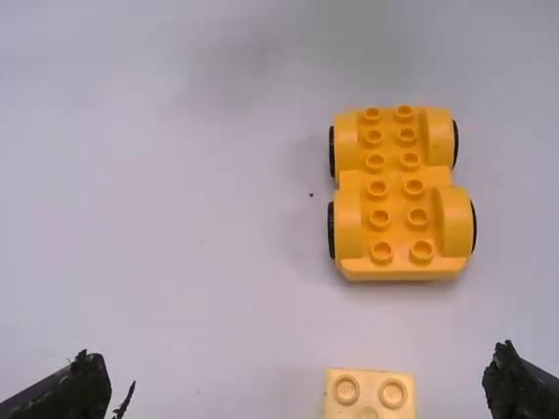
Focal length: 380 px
Is the strip of image to the left of the pale yellow plastic block @ (370, 414) wider than the strip to its right?
A. yes B. no
=> A. yes
Which vertical edge of the frame is the closest one to the pale yellow plastic block @ (370, 414), right or left?
A. left B. right
=> B. right
